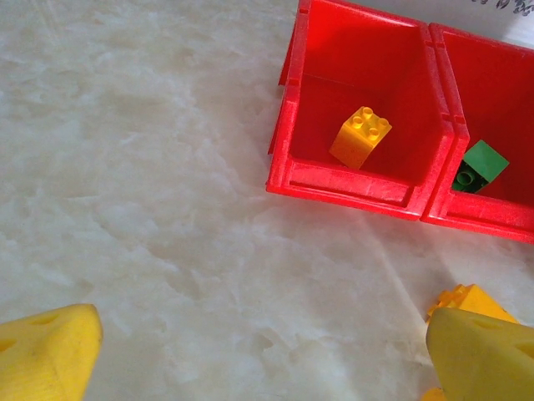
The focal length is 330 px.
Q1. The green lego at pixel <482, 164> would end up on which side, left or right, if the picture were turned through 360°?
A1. right

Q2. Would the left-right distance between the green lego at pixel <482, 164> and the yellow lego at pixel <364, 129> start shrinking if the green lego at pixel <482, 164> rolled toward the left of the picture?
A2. yes

